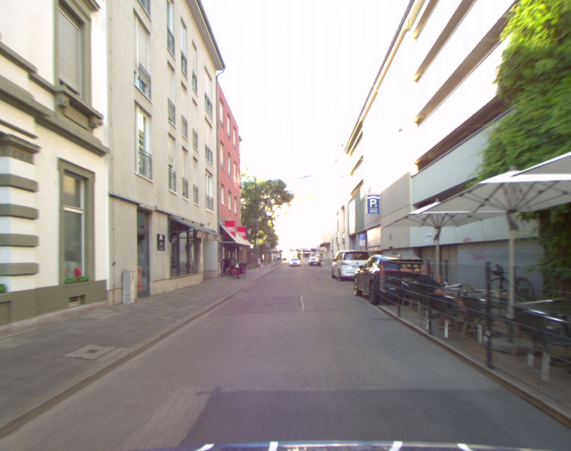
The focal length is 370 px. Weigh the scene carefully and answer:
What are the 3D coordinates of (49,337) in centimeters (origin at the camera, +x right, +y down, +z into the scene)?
(-450, 213, 665)

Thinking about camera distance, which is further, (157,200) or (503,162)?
(157,200)

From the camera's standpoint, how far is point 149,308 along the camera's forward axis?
421 inches

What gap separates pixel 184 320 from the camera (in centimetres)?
944

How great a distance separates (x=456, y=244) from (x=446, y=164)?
382 centimetres

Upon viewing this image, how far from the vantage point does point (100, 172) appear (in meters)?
9.87

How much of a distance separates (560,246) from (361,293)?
6.52 meters

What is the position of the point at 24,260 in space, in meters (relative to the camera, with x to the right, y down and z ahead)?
(-4.93, 0.65, 6.70)

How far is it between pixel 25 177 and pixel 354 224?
3768 centimetres

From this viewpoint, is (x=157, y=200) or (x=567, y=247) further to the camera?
(x=157, y=200)

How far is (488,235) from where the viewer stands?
1262 centimetres

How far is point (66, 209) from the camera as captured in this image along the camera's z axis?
8.57 metres

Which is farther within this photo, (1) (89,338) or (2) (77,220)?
(2) (77,220)

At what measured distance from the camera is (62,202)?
27.3 feet

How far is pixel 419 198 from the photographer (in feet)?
66.6

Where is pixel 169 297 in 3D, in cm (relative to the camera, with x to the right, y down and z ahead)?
(-436, 272, 1339)

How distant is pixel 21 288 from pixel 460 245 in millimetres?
14643

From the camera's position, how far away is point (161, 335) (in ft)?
24.8

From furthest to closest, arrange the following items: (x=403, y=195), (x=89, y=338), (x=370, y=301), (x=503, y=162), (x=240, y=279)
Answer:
(x=240, y=279), (x=403, y=195), (x=370, y=301), (x=503, y=162), (x=89, y=338)

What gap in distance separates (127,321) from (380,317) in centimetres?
640

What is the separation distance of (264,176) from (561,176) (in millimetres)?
47748

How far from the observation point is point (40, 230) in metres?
7.42

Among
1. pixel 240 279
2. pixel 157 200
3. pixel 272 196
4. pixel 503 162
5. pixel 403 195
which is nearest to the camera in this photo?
pixel 503 162
